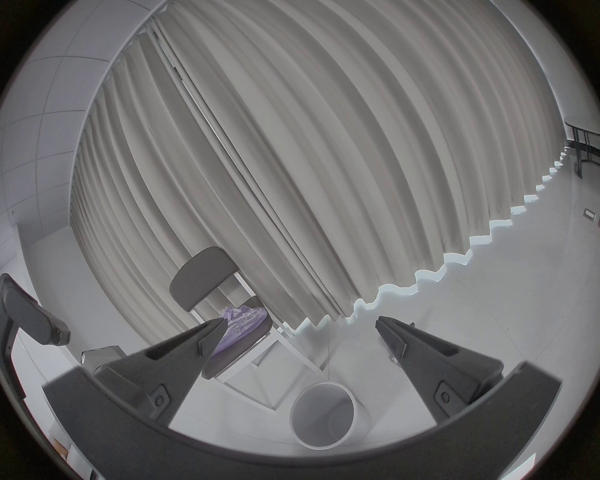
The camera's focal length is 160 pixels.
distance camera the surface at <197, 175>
756 millimetres
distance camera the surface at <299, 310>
1063 millimetres
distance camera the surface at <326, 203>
686 millimetres
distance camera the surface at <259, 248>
817 millimetres
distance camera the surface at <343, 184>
668 millimetres
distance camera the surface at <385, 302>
840 millimetres
